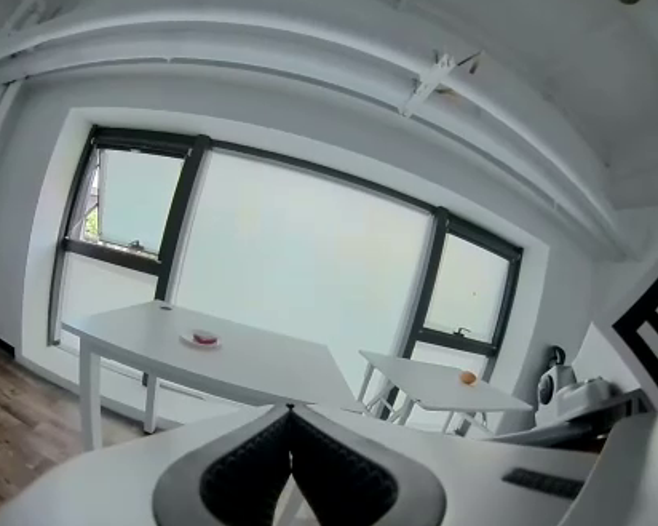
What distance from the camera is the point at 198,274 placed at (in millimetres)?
1349

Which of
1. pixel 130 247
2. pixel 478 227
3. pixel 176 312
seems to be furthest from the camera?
pixel 478 227

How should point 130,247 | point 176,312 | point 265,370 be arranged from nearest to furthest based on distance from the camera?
point 265,370 → point 176,312 → point 130,247

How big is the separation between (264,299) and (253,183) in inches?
28.96

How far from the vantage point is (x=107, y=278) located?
1207 mm

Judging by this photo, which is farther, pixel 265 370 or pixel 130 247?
pixel 130 247

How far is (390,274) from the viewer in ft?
5.218

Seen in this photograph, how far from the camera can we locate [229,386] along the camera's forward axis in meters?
0.484

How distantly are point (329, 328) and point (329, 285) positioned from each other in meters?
0.275

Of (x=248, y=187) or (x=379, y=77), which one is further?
(x=248, y=187)

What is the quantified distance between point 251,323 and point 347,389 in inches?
36.22

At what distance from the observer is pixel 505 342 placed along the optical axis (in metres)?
1.644

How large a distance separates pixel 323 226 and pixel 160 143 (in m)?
1.199

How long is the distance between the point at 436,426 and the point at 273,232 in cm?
185.8

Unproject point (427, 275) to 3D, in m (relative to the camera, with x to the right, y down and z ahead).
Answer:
(0.650, 0.078, 1.580)

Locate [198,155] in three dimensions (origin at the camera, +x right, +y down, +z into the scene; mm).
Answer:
(-773, -678, 1295)

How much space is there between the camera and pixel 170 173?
1373mm

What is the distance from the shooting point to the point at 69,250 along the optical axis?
1.110 m

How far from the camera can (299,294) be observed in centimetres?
146.8

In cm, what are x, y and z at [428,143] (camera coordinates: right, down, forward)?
(58.1, -68.5, 131.2)

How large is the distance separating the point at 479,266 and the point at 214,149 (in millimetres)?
2010

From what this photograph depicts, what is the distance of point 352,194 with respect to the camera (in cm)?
155.5
